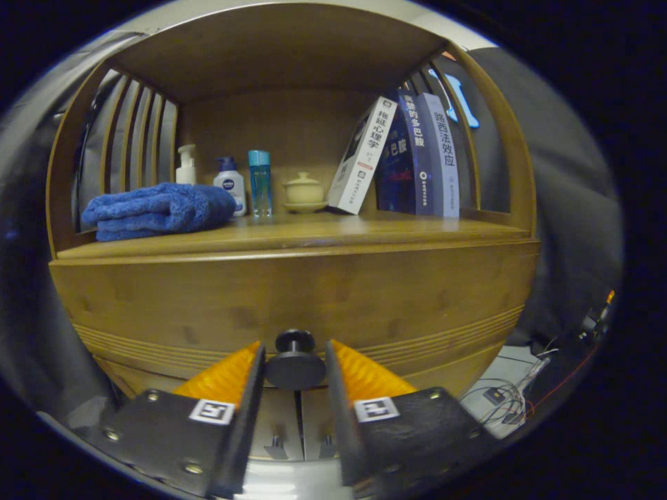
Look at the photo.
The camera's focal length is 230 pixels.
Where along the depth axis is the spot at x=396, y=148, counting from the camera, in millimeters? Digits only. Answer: 363
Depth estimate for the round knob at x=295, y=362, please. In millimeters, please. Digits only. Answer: 113
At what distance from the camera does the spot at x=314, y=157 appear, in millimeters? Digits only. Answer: 471
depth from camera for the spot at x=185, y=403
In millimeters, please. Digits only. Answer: 51
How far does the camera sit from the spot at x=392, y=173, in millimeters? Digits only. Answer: 405
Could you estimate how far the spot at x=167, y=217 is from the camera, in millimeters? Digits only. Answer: 181
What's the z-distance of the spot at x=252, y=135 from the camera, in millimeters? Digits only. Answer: 433
